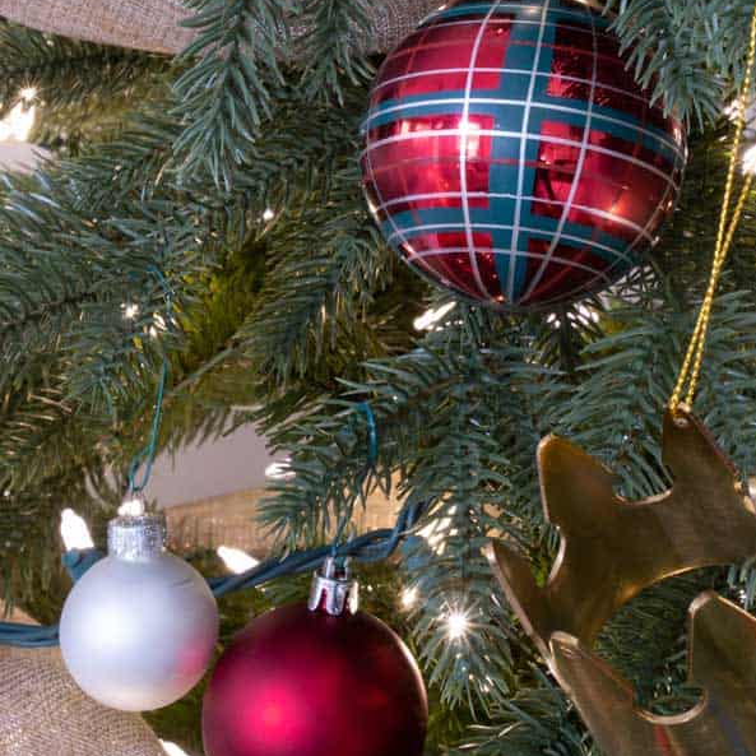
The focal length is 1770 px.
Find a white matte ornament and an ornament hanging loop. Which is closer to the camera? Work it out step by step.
White matte ornament: at (139, 620), depth ≈ 46.2 cm
Ornament hanging loop: at (722, 230), depth ≈ 40.5 cm
Comparison: 40.5 < 46.2
Answer: ornament hanging loop
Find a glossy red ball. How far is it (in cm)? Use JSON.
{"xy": [519, 152], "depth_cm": 40.5}
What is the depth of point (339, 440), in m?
0.46
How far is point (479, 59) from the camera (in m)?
0.41
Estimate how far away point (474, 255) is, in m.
0.42
